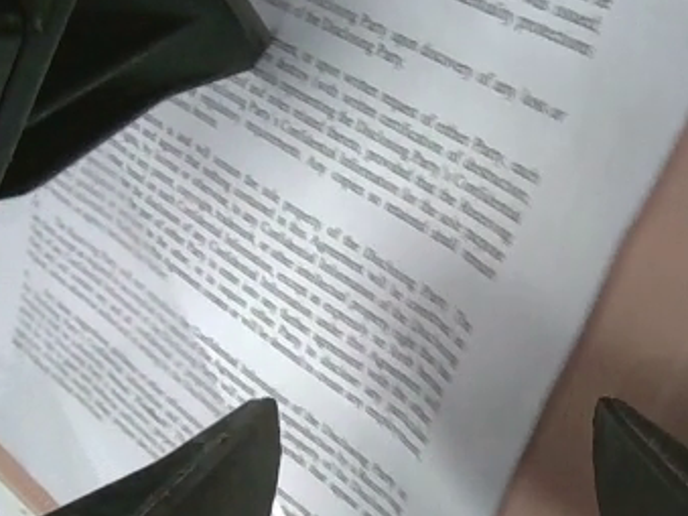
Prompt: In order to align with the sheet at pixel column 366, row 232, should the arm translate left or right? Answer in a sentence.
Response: To bring the tool in line with the sheet at pixel column 366, row 232, nudge it left.

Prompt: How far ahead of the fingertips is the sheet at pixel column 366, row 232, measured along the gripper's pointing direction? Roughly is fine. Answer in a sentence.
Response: Counting only the direction the gripper points, the sheet at pixel column 366, row 232 is ahead of the jaw tips by 5 centimeters.

